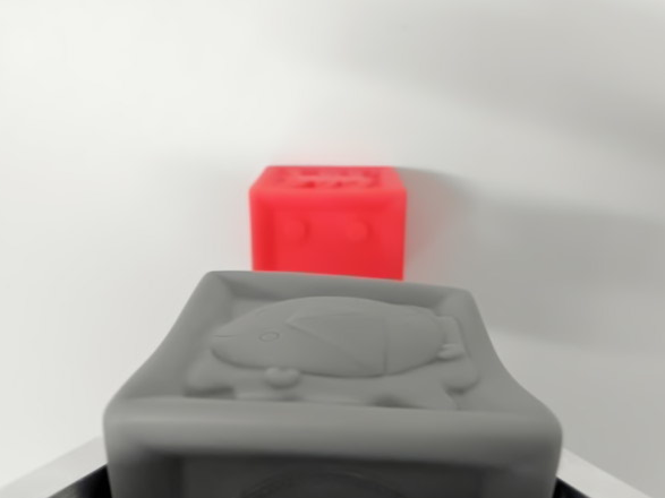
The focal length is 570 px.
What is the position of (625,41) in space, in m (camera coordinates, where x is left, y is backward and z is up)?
(-0.115, -0.226, 0.081)

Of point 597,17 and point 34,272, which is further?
point 34,272

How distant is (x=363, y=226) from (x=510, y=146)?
84 mm

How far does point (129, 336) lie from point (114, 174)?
0.073m

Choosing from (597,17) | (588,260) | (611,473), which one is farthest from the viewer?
(611,473)

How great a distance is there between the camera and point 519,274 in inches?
9.92

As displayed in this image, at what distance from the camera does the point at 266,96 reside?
23.3 cm

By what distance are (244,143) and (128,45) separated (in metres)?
0.058

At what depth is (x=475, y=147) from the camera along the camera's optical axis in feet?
0.779

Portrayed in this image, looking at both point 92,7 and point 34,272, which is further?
point 34,272

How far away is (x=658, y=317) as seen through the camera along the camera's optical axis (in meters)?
0.257

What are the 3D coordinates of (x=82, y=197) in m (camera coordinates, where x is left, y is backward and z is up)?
(0.106, -0.245, 0.022)

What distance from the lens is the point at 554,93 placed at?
23.2 cm

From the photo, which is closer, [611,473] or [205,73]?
[205,73]

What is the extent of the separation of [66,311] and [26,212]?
1.84 inches

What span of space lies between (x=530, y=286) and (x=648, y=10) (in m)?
0.118

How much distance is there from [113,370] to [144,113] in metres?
0.118

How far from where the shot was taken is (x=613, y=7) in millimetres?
223

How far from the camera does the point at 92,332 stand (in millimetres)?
261

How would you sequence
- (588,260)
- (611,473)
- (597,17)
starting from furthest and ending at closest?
1. (611,473)
2. (588,260)
3. (597,17)

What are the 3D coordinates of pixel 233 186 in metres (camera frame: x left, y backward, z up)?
(0.042, -0.243, 0.027)

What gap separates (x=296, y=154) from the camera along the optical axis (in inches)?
9.40

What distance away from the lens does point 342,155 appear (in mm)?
239
